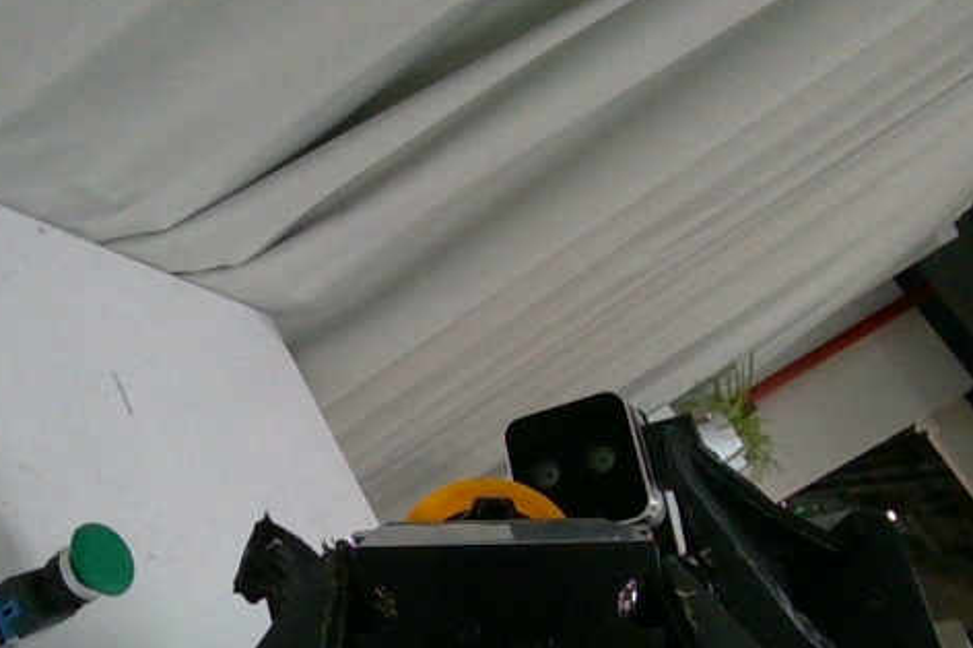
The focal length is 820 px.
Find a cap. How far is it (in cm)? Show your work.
Position in the image: (99, 556)
Endpoints: (74, 532), (129, 587)
Size in the image = sqrt((129 - 74)**2 + (587 - 532)**2) = 78 px
Actual size ~ 3.8 cm
Distance = focal length * actual size / size in the image = 820 * 3.8 / 78 = 39.9 cm
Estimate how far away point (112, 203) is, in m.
0.660
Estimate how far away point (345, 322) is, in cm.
105.5
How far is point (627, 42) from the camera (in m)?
0.773
